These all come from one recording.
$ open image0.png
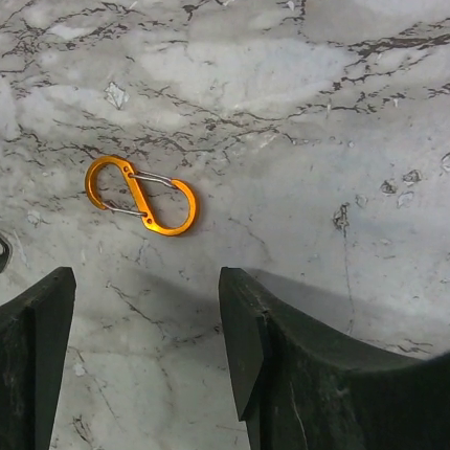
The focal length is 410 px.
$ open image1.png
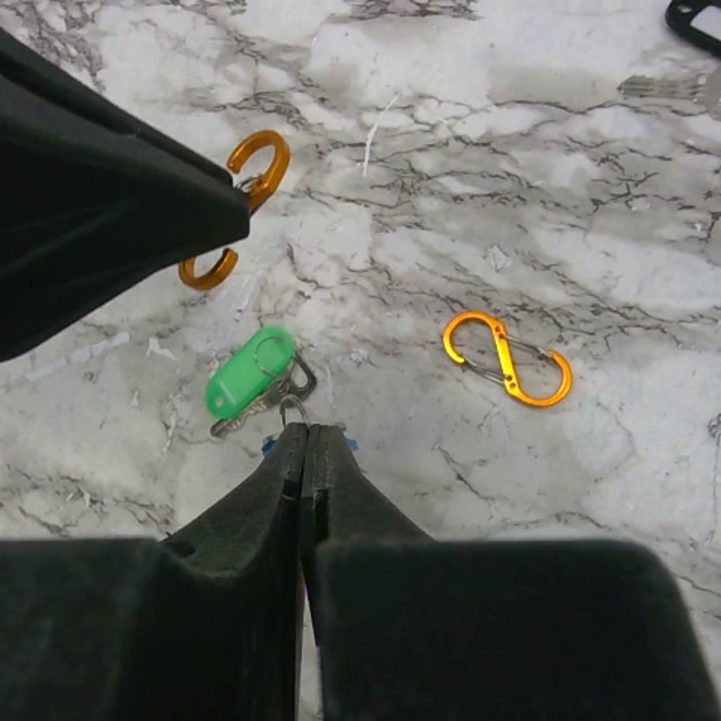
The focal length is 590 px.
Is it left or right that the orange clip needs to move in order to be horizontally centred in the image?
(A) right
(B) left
(B)
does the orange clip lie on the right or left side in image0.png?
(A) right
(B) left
(B)
